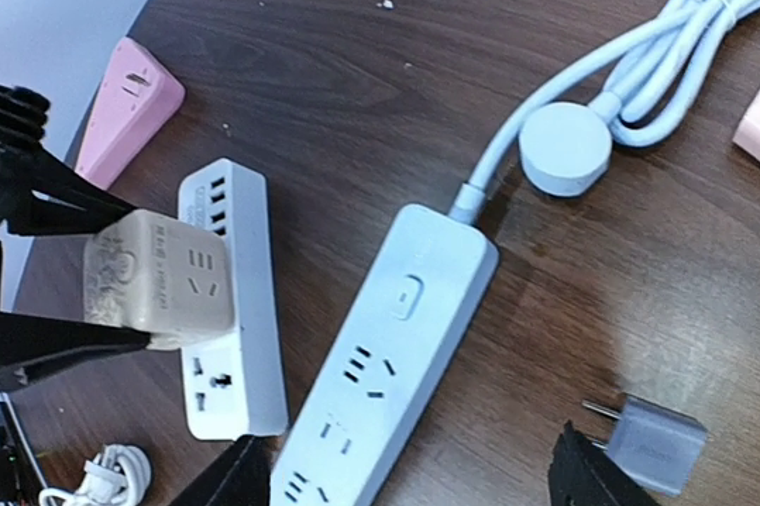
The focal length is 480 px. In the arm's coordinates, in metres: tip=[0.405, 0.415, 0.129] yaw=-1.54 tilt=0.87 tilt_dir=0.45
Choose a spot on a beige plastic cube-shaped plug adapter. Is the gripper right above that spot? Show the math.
Beige plastic cube-shaped plug adapter: at (158, 279)
Going straight down, the gripper lands at: (526, 417)
Error right in the picture: about -0.132 m
Error up in the picture: about 0.057 m
Picture right, in the arm's axes = (cos(yaw), sin(yaw)) = (cos(-1.54), sin(-1.54)) = (0.031, -1.000)
Picture up, in the arm's axes = (-sin(yaw), cos(yaw)) = (1.000, 0.031)
Move = error right * picture right + error up * picture up = -0.132 * (0.031, -1.000) + 0.057 * (1.000, 0.031) = (0.053, 0.134) m
Target = tip + move = (0.405, 0.415) + (0.053, 0.134) = (0.458, 0.549) m
Distance to move = sqrt(0.053^2 + 0.134^2) = 0.144 m
Lined up (within 0.02 m)? 0.144 >= 0.02, so no
